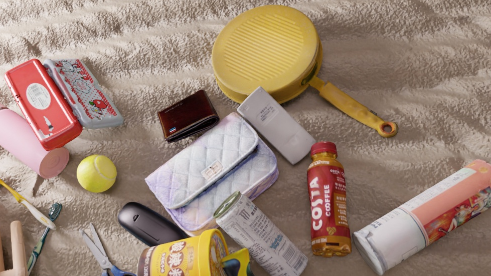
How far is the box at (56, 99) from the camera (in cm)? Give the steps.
Edge pixels: (32, 58), (72, 140)
Real size ≈ 16.4 cm
Size in the image = √((72 - 32)² + (140 - 58)²) = 91 px
Focal length ≈ 460 px
Depth = focal length × real size / size in the image = 460 × 16.4 / 91 = 82.9 cm
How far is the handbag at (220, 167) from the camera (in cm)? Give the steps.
Edge pixels: (167, 213), (262, 140)
Real size ≈ 19.1 cm
Size in the image = √((262 - 167)² + (213 - 140)²) = 120 px
Depth = focal length × real size / size in the image = 460 × 19.1 / 120 = 73.2 cm
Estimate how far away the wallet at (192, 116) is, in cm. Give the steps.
Edge pixels: (162, 131), (212, 104)
Real size ≈ 9.7 cm
Size in the image = √((212 - 162)² + (131 - 104)²) = 57 px
Depth = focal length × real size / size in the image = 460 × 9.7 / 57 = 78.3 cm
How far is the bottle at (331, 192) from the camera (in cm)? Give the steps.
Edge pixels: (323, 141), (332, 256)
Real size ≈ 17.8 cm
Size in the image = √((332 - 323)² + (256 - 141)²) = 115 px
Depth = focal length × real size / size in the image = 460 × 17.8 / 115 = 71.2 cm
